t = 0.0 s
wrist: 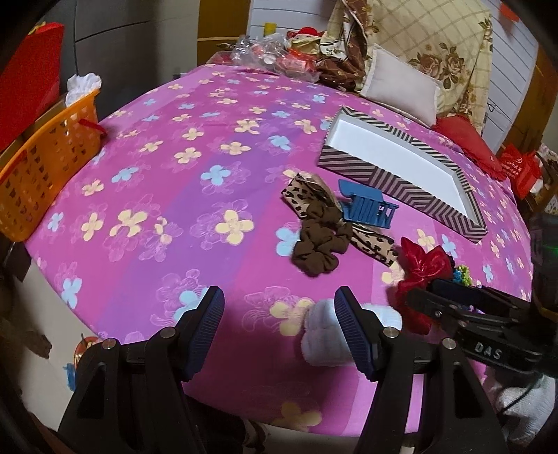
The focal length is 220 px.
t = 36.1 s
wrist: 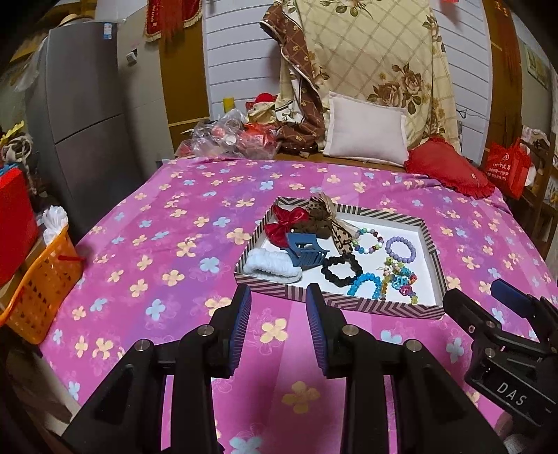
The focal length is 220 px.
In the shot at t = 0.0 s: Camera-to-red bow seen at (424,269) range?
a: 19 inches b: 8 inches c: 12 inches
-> b
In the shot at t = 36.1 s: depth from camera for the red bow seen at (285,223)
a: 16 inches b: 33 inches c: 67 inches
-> a
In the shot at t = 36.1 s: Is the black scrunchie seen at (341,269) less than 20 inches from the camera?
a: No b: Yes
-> b
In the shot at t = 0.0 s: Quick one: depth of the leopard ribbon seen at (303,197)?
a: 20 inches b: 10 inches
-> b
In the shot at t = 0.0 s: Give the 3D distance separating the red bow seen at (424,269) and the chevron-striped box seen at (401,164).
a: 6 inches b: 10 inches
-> b
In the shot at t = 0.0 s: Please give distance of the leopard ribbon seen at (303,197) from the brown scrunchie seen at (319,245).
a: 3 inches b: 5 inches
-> a
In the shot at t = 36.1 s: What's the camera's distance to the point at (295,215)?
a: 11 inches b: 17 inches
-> b
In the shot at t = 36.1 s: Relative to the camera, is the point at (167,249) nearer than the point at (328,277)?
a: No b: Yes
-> a
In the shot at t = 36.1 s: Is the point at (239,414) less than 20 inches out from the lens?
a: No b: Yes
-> b
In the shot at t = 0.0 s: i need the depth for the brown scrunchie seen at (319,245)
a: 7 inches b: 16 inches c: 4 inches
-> a
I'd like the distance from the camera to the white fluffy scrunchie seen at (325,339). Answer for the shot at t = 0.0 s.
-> 5 inches
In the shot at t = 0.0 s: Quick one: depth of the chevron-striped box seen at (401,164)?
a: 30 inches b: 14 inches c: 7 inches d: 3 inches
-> b
